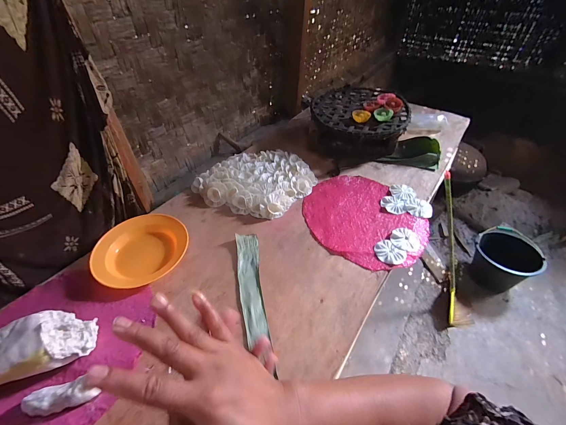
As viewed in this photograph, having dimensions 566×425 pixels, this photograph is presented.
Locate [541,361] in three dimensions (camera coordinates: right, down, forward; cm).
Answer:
(129.0, 74.5, 133.6)

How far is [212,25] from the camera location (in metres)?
0.888

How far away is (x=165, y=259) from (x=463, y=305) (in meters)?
1.665

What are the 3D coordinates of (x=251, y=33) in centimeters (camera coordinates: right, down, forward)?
(-12.2, -69.5, 104.0)

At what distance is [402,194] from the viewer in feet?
2.764

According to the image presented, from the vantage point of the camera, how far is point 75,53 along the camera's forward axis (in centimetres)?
53.2

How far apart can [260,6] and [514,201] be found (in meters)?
2.199

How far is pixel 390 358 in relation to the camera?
1.385 metres

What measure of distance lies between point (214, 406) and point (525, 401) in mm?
1702

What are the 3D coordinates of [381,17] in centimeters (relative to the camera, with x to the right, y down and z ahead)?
(68.3, -134.5, 185.2)

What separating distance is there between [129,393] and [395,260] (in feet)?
2.043

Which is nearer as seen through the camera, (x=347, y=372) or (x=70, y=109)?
(x=70, y=109)

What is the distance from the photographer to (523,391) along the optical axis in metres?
1.249

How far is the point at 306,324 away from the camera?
56.7 centimetres

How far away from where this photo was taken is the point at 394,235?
0.721 meters

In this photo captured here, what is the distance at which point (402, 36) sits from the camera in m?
2.156

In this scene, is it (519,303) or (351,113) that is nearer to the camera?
(351,113)

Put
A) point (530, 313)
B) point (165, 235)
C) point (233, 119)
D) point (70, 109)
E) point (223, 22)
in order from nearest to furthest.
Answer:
point (70, 109)
point (165, 235)
point (223, 22)
point (233, 119)
point (530, 313)

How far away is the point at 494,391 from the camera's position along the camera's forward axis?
125.9cm

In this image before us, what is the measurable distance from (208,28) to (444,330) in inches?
70.63

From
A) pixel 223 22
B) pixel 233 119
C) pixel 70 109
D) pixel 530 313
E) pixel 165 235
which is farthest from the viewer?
pixel 530 313

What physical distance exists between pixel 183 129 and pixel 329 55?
1.038m
